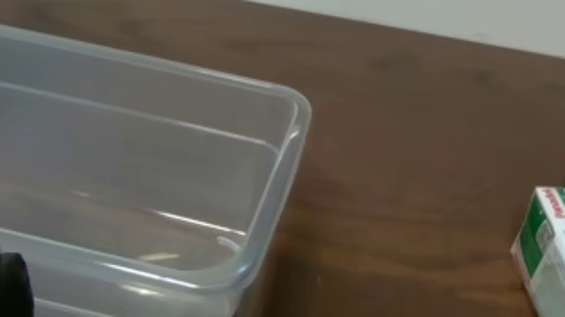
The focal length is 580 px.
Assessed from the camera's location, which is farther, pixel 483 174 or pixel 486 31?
pixel 486 31

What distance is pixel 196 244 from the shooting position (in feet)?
1.089

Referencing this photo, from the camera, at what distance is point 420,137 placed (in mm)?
442

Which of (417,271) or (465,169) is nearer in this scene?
(417,271)

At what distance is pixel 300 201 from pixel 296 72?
164 millimetres

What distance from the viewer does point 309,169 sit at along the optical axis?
0.397 meters

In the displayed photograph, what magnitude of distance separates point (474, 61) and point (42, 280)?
460mm

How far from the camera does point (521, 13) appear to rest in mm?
561

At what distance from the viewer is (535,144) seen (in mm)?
452

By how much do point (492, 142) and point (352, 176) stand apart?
0.130 meters

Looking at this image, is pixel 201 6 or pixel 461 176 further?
pixel 201 6

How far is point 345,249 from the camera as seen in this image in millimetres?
343

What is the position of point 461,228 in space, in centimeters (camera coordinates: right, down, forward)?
(11.3, 4.3, 36.6)

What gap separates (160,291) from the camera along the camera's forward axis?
7.75 inches

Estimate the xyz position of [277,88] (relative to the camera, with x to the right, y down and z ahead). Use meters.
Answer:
(-0.002, -0.035, 0.288)

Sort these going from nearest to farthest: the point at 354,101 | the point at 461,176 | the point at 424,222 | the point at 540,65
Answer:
1. the point at 424,222
2. the point at 461,176
3. the point at 354,101
4. the point at 540,65

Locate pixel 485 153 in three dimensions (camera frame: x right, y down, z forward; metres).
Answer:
(0.153, -0.004, 0.433)

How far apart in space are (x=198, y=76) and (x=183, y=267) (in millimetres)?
102

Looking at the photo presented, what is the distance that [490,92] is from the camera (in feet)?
1.678

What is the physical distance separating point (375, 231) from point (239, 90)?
0.127 m

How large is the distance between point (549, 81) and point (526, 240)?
0.270 meters

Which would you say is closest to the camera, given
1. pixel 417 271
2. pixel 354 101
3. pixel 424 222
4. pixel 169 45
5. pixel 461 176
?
pixel 417 271

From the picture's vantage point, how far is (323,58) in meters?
0.525
